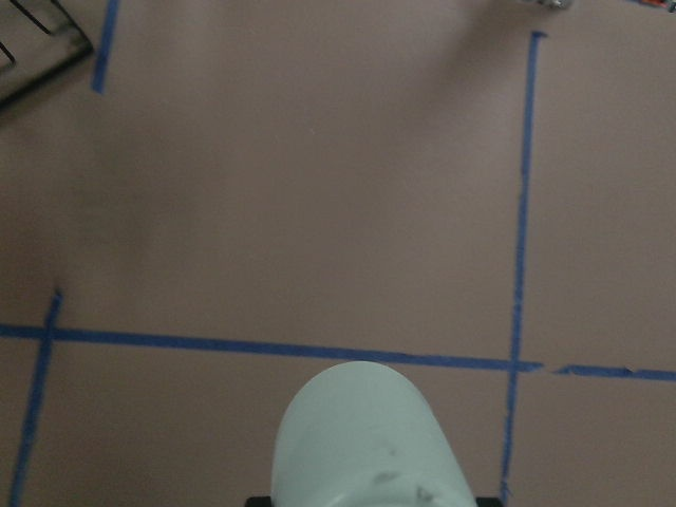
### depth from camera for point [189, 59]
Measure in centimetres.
43

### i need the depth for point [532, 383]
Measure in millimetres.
461

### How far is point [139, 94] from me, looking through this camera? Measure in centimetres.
42

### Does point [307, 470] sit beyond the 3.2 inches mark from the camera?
Yes

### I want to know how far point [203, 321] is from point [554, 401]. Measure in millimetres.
331

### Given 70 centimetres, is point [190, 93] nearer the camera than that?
Yes

